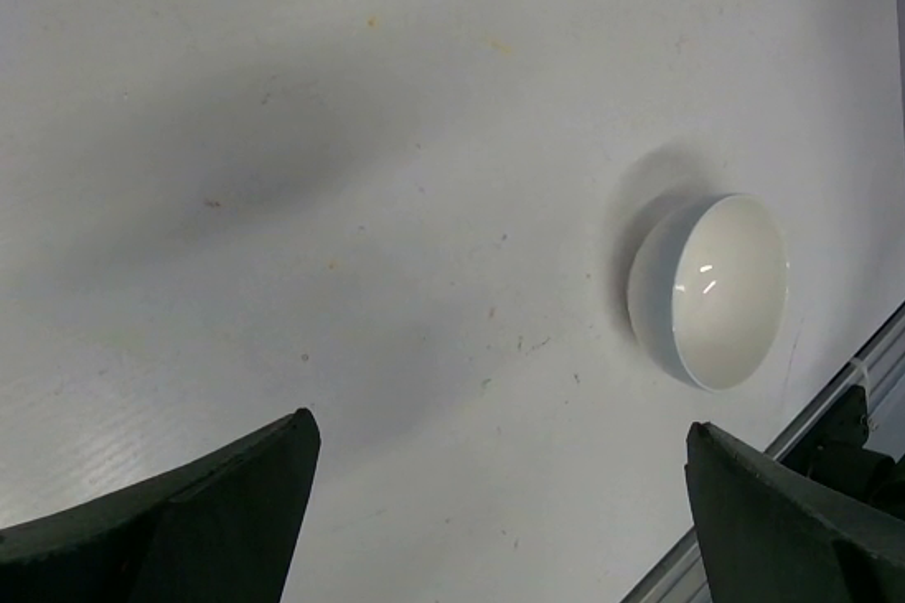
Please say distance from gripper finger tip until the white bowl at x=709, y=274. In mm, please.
~315 millimeters

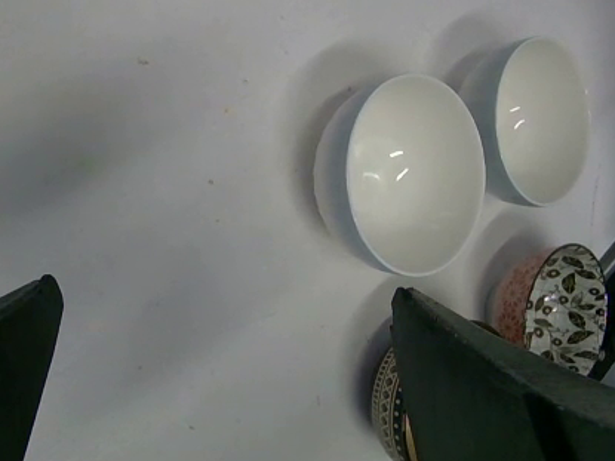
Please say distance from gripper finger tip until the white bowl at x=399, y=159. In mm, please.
~269 millimeters

